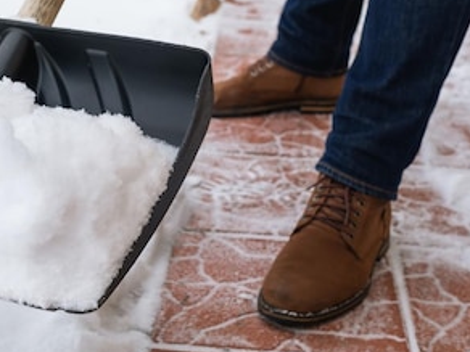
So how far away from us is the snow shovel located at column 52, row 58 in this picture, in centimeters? The snow shovel located at column 52, row 58 appears at a camera distance of 167.1 cm.
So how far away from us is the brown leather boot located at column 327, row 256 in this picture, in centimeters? The brown leather boot located at column 327, row 256 appears at a camera distance of 186.7 cm.
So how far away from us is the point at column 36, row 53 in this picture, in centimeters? The point at column 36, row 53 appears at a camera distance of 167.7 cm.
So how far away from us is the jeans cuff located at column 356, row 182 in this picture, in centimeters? The jeans cuff located at column 356, row 182 appears at a camera distance of 188.9 cm.
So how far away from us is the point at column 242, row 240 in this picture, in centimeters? The point at column 242, row 240 appears at a camera distance of 202.5 cm.
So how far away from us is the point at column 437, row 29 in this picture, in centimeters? The point at column 437, row 29 appears at a camera distance of 178.8 cm.
